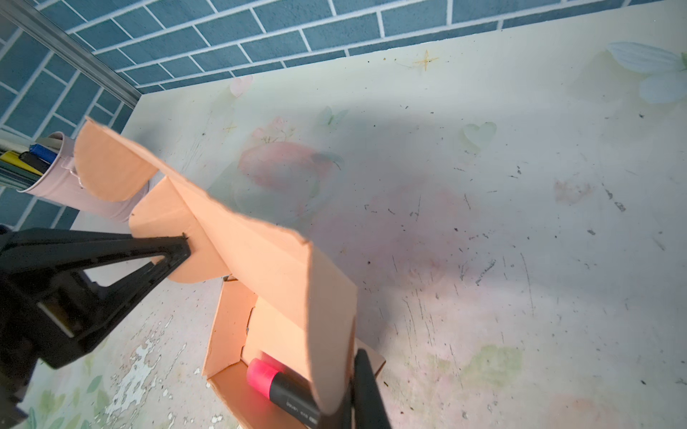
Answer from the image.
Depth reading at the surface at column 452, row 155?
Answer:
approximately 11.1 inches
How far does the surface at column 192, row 219 lie from the point of view of this shot?
Answer:
approximately 6.8 inches
The surface at column 266, row 123 or the surface at column 434, row 231, farther from camera?
Answer:
the surface at column 266, row 123
which is nearer, the surface at column 325, row 189 or the surface at column 275, row 86
Answer:
the surface at column 325, row 189
How far is the surface at column 266, row 123 away from the surface at column 192, row 219?
Answer:
approximately 11.0 inches
7.5 inches — is the surface at column 535, row 154 closer than that to the camera?
Answer:
no
need distance the surface at column 535, row 154 to the surface at column 434, row 231
Answer:
approximately 5.1 inches
